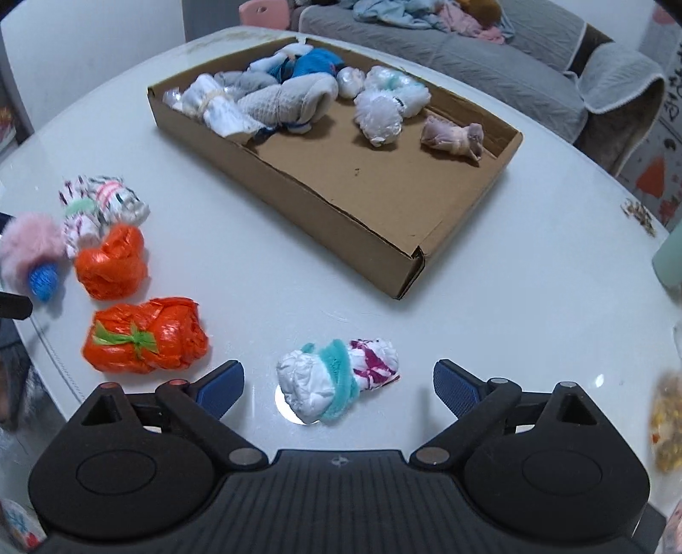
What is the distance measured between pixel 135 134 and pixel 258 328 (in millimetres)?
268

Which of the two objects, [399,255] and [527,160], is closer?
[399,255]

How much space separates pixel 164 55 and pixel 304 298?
0.564 metres

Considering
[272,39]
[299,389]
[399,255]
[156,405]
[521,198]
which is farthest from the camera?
[272,39]

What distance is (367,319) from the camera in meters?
0.181

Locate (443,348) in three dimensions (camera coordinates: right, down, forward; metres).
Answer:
(0.059, 0.034, 0.176)

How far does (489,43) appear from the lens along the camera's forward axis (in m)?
0.861

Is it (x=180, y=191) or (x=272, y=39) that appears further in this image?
(x=272, y=39)

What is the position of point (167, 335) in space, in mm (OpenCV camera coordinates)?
(-82, 21, 132)

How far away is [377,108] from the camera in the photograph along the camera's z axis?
232mm

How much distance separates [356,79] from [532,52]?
1335 mm

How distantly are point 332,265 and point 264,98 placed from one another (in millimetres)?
156

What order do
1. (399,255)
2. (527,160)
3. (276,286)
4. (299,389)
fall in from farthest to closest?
1. (527,160)
2. (276,286)
3. (399,255)
4. (299,389)

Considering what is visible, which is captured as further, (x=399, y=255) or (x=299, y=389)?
(x=399, y=255)

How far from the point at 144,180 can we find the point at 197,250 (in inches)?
4.11

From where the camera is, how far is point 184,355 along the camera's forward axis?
5.38 inches

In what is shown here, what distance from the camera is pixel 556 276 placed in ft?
0.706

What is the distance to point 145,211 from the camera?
0.198 m

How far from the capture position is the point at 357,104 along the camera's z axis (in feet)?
0.804

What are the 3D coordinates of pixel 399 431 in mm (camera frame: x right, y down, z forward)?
(30, 73, 151)

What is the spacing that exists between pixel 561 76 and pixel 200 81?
1423 millimetres

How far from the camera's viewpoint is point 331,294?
18.7 centimetres

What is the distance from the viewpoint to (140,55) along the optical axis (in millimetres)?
825
